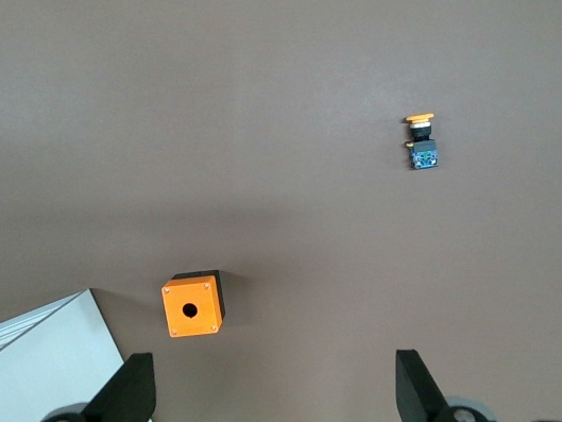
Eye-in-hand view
> dist the surface at <487, 93> to the surface at <492, 405> (mm)? Leave out the unit.
506
> Checking: how far is the surface at <376, 185> from my camera right now (mm)? Leave out the unit.
616
> How far away does the surface at <209, 1> sit from the point where this was shot (mm)? Leave out the unit.
588
